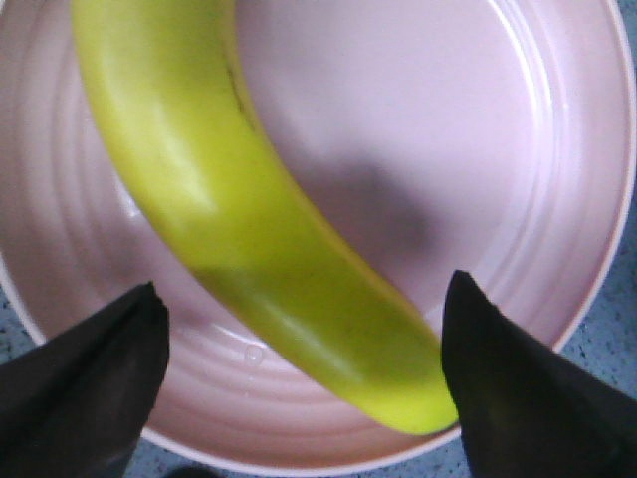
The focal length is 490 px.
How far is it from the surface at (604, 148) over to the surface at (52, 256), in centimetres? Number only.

17.8

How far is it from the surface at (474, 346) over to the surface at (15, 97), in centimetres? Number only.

12.9

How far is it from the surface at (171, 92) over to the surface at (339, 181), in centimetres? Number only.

7.0

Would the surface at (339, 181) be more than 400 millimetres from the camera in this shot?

no

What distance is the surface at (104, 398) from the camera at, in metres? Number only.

0.084

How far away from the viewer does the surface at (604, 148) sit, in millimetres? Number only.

169

